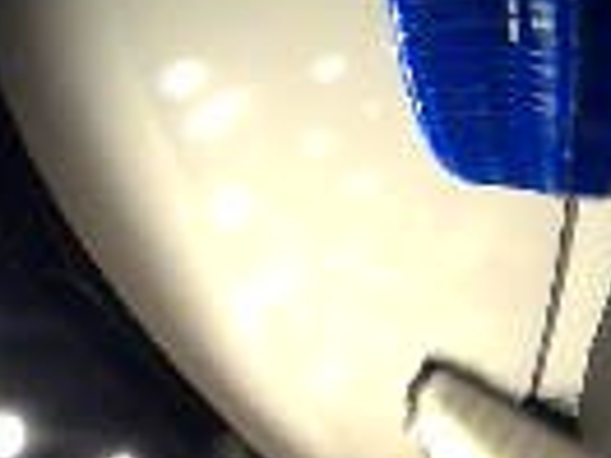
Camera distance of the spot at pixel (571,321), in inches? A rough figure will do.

Approximately 31 inches.

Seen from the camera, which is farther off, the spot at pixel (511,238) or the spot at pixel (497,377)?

The spot at pixel (497,377).

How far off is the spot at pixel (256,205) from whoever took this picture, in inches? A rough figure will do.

Approximately 49 inches.

